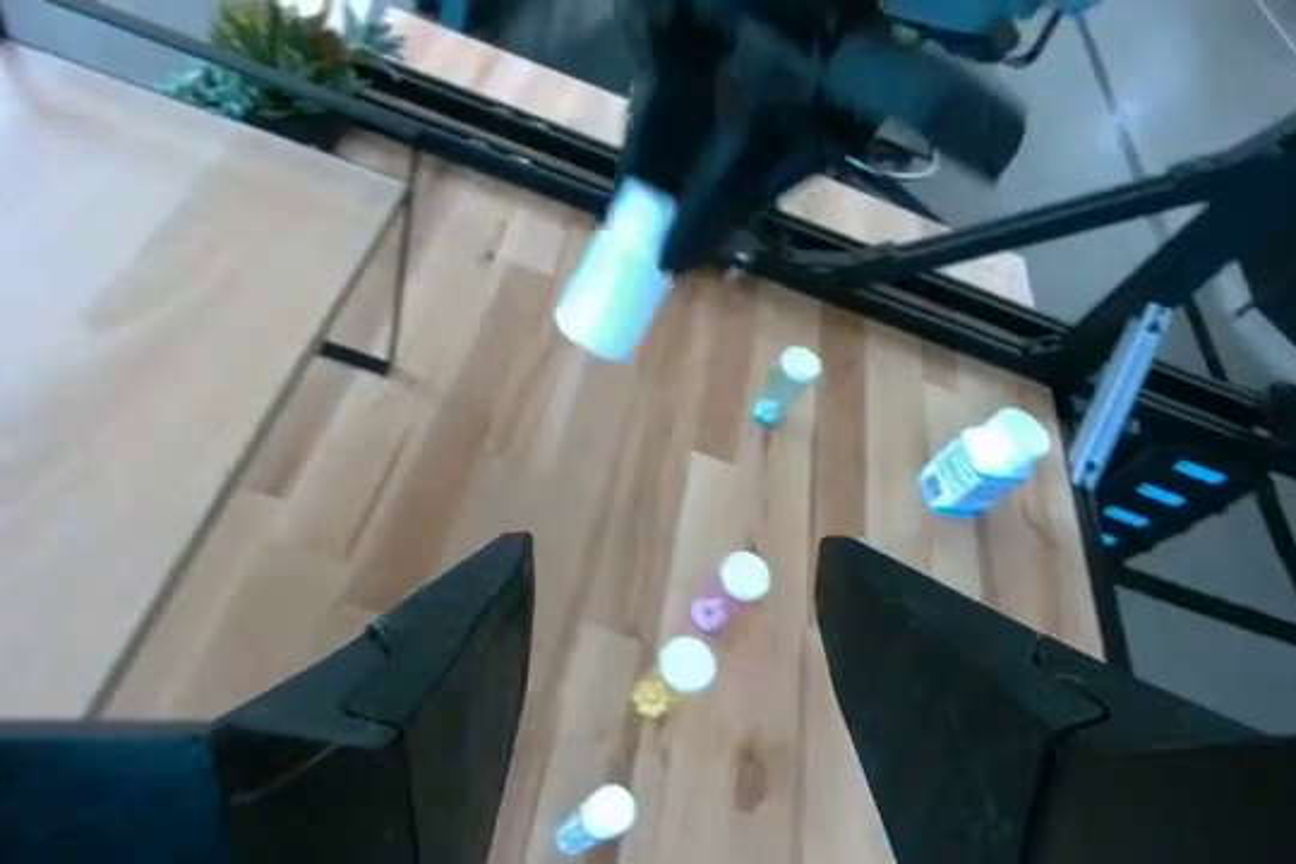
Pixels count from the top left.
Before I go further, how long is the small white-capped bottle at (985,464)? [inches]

About 3.6in, I think.

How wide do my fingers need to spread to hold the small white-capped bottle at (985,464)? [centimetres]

Around 5.2cm across.

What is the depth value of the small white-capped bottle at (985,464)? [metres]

I'd say 0.518m.

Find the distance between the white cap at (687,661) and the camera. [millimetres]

Roughly 376mm from the viewpoint.

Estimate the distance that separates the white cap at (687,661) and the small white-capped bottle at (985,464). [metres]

0.270m

